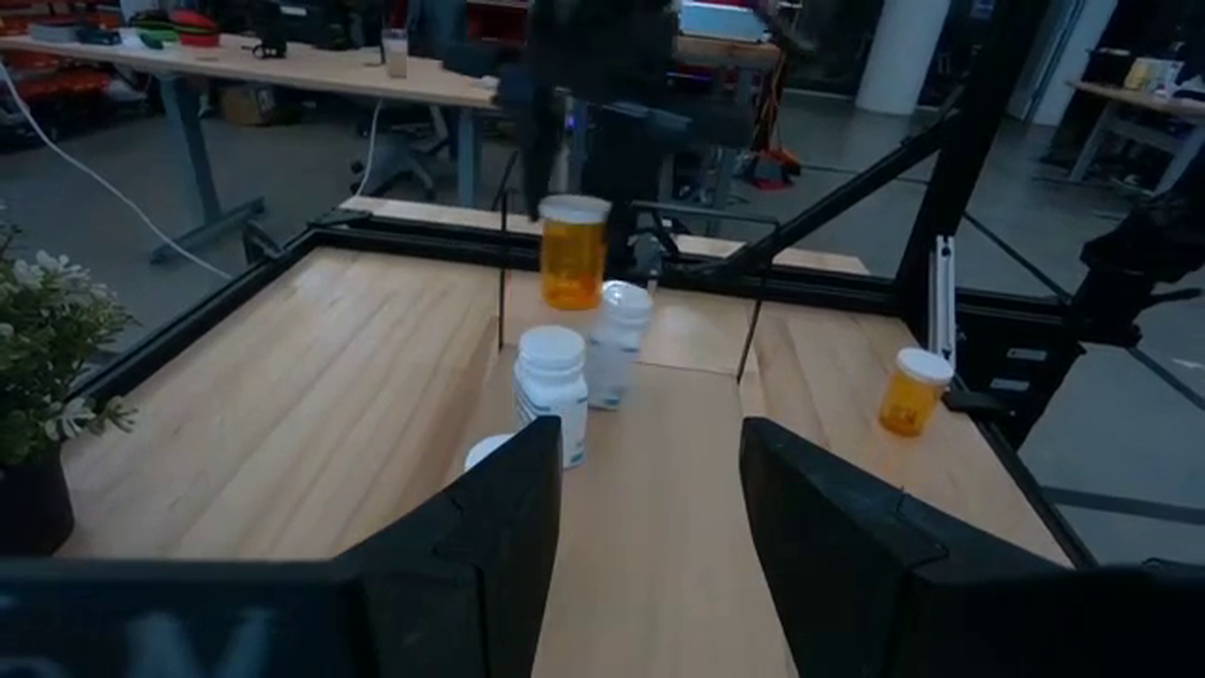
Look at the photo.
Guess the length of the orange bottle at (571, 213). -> around 7.6 centimeters
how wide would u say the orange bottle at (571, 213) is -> around 4.2 centimeters
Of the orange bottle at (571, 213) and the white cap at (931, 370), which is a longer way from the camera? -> the white cap
